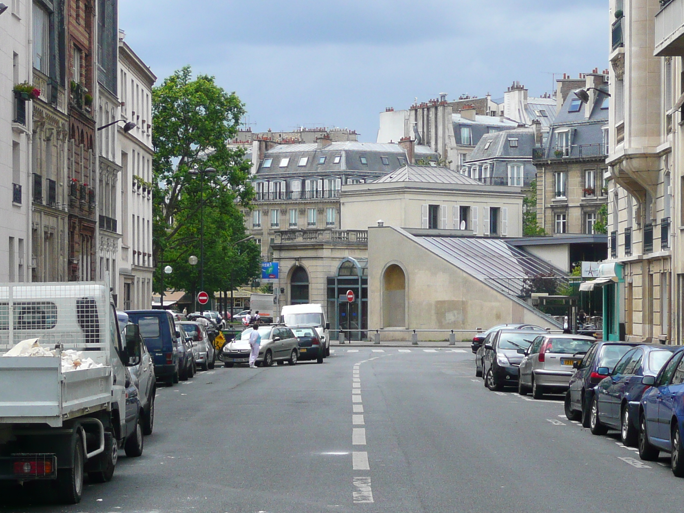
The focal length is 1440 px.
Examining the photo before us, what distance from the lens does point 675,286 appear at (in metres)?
41.3

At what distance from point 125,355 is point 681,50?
26.9 m

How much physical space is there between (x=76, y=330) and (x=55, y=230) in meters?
38.1

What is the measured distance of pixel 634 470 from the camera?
16.0 metres

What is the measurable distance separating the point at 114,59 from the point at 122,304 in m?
12.4

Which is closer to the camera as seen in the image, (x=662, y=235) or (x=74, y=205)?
(x=662, y=235)

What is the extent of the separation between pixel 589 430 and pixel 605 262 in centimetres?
3209

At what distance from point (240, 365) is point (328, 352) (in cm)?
1076

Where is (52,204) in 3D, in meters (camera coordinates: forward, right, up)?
(51.44, -10.41, 1.85)

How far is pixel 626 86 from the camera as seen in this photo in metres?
45.6

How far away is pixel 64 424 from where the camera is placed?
12395 mm

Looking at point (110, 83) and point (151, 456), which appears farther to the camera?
point (110, 83)

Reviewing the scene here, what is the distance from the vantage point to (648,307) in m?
45.8

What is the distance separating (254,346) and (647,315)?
46.9 ft

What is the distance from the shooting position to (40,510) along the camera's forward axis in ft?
40.3

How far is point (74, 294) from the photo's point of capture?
15.2 meters

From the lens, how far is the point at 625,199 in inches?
1992

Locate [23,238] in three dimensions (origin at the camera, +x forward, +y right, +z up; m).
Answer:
(46.40, -10.33, 0.57)

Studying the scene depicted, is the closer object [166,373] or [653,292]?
[166,373]

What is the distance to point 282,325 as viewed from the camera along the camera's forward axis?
5924cm

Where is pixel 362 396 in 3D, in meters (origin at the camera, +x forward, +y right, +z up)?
(30.19, 0.44, -2.96)

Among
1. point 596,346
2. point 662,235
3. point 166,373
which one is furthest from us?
point 662,235

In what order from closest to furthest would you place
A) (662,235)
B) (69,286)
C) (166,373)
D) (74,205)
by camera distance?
(69,286) < (166,373) < (662,235) < (74,205)
